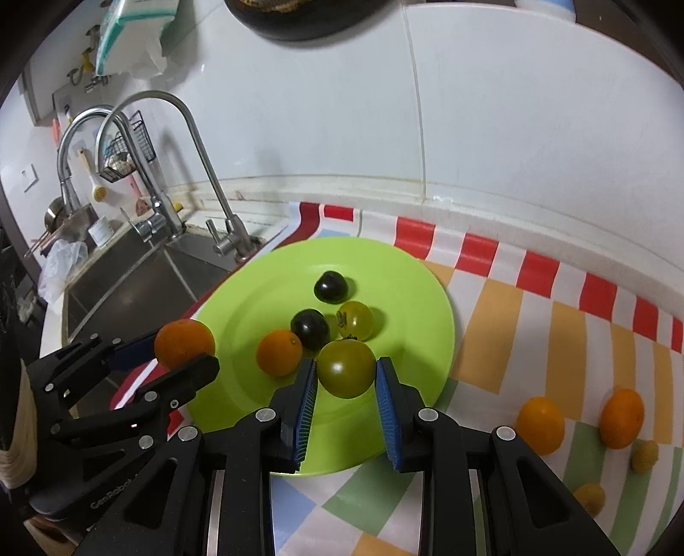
Q1. how wide would u say the green tomato at x=345, y=363 is
In inches, please. Just the number.
A1. 1.0

Q2. Distance between the faucet at x=238, y=238 and the orange at x=540, y=423 please
In inches, please. Just the number.
A2. 14.2

Q3. In this image, which is closer: the green plate or the green tomato at x=345, y=363?
A3. green tomato

